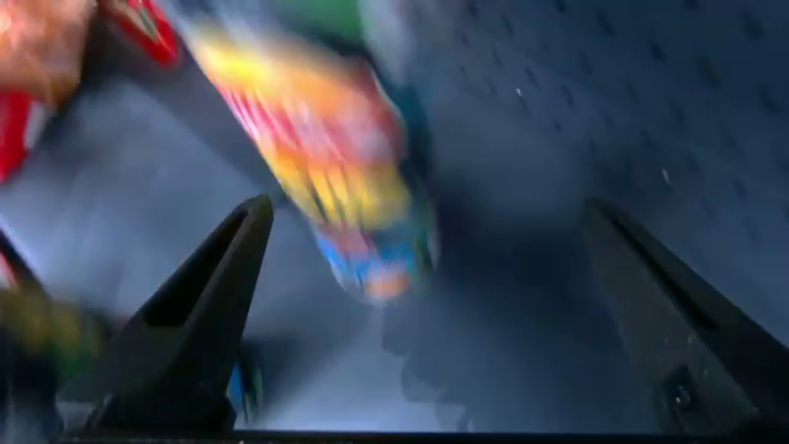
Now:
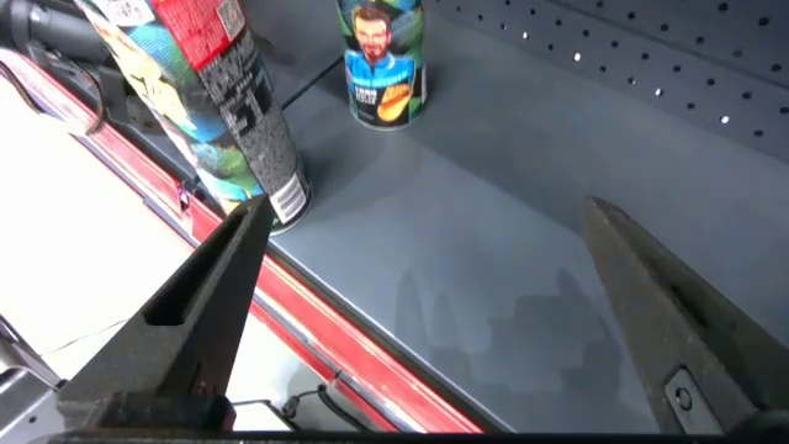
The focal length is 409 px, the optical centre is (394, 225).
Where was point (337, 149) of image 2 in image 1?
[304, 326]
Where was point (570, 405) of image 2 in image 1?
out of view
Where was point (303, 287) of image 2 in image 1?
out of view
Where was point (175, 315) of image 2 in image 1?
on the gripper
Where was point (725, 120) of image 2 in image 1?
out of view
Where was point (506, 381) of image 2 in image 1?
out of view
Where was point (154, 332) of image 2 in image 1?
on the gripper
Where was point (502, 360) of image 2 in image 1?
out of view
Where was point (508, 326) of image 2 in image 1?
out of view
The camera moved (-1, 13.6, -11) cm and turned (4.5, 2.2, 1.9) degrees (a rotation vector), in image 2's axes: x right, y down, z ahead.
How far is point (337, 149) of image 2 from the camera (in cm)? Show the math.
In image 1: (304, 326)
Lens distortion: small
Corrected for the turn = (304, 326) rotated by (-4.5, -2.2, -1.9) degrees = (289, 365)
Disparity in y = 365 - 149 = 216 px
Pixels from centre = 365 - 225 = 140 px
Depth = (focal length · move down - pixels from centre · move ahead) / disparity = (409 · 13.6 - 140 · (-11)) / 216 = (5562.4 - (-1540)) / 216 = 7102.4 / 216 = 32.9 cm
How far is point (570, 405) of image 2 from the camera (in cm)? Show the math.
In image 1: out of view, so can't triangulate
Estimated depth ≈ 23.0 cm
